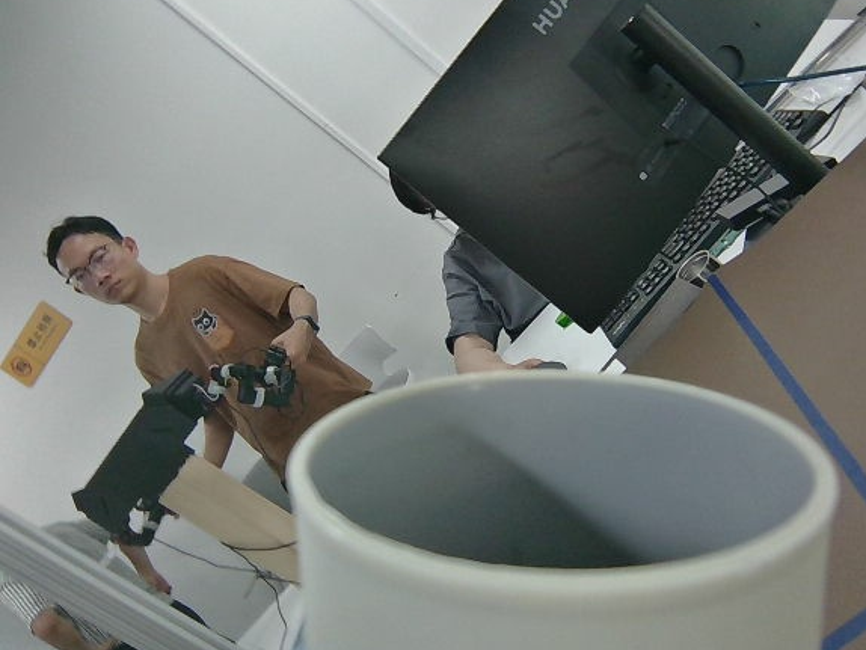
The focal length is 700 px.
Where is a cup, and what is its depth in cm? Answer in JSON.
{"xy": [504, 510], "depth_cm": 15.7}
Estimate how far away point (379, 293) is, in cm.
279.7
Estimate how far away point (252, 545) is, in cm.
164.1
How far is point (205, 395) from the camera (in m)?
1.547
